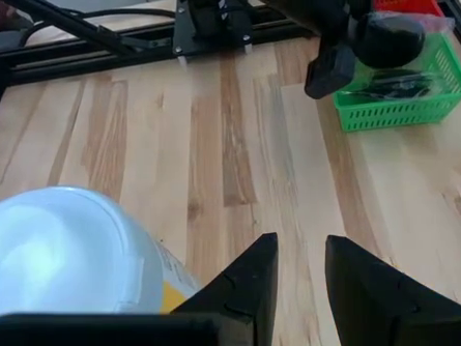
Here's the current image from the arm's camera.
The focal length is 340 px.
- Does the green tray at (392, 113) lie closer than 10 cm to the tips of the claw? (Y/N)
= N
